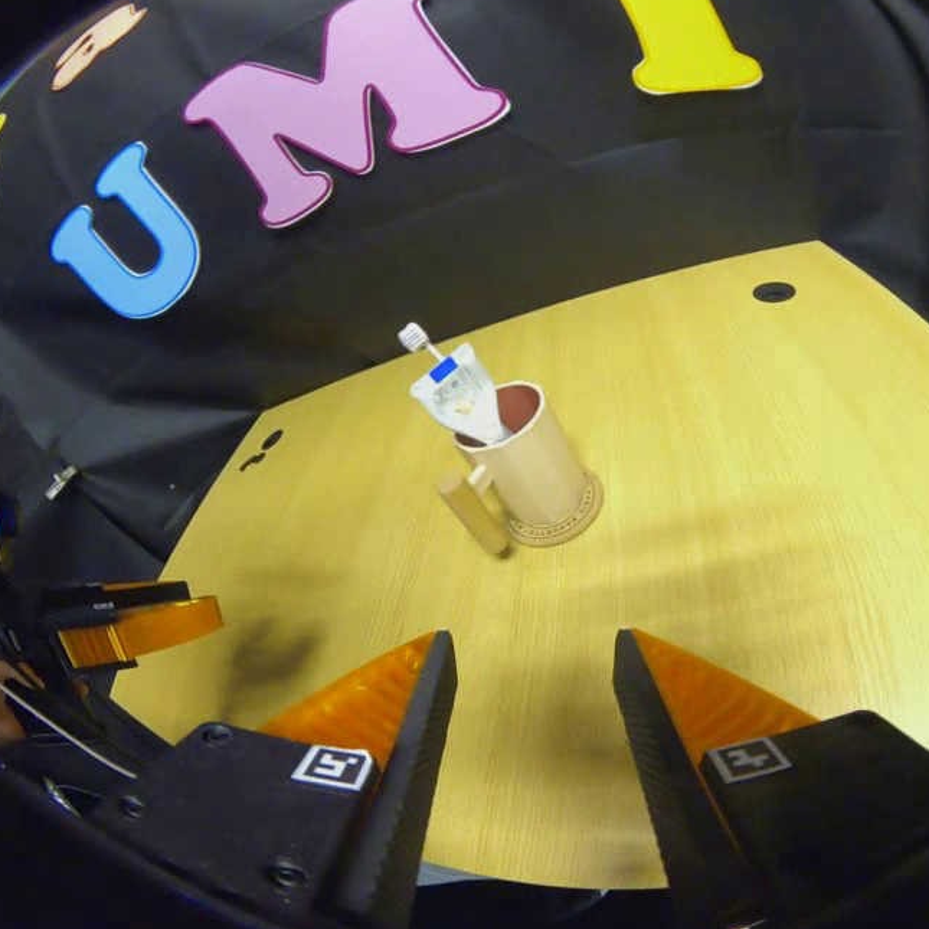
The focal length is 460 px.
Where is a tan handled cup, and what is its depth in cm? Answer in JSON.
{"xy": [550, 493], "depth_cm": 34.7}
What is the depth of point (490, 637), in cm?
30.8
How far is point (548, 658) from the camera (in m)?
0.279
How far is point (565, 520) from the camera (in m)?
0.360
